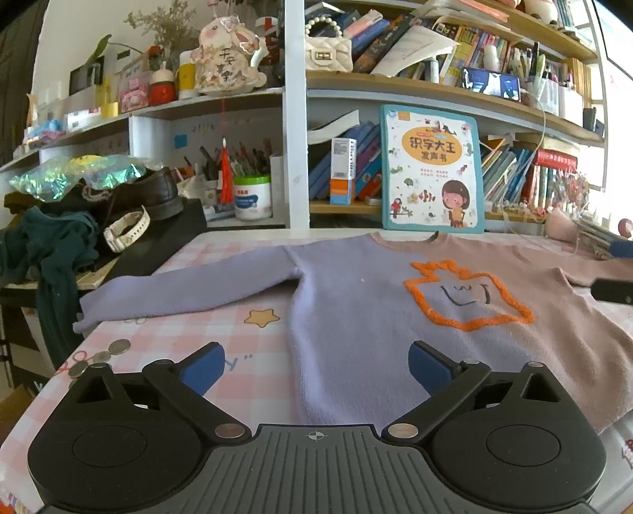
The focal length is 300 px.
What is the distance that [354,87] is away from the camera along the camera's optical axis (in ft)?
1.90

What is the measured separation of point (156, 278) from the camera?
1.187 ft

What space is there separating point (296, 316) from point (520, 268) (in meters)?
0.36

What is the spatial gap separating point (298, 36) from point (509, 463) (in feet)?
2.16

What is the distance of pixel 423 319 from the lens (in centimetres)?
27.1

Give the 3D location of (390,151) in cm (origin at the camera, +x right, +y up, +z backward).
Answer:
(15.7, 26.0, -58.3)

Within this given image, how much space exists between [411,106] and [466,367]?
0.72m

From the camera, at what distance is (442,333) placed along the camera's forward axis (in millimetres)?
246

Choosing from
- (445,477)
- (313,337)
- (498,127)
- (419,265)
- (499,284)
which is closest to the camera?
(445,477)

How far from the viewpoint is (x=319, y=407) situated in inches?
7.00

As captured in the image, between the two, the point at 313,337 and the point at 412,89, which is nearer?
the point at 313,337

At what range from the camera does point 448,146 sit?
58.0 centimetres

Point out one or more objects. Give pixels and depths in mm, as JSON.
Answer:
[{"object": "lilac sleeve", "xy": [178, 289], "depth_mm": 341}, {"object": "pink checked tablecloth", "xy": [222, 328], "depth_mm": 272}, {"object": "white watch", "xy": [127, 231], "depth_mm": 446}, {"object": "black shoe", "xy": [150, 190], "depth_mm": 465}, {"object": "orange outlined smiley motif", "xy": [469, 295], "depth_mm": 310}, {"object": "knit sweater", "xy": [356, 301], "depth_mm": 310}]

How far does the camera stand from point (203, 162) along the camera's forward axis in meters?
0.73

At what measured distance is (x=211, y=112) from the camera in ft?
2.44

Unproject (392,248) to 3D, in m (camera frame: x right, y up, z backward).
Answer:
(0.122, 0.040, -0.471)

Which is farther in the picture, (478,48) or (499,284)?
(478,48)

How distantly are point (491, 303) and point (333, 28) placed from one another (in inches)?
24.41
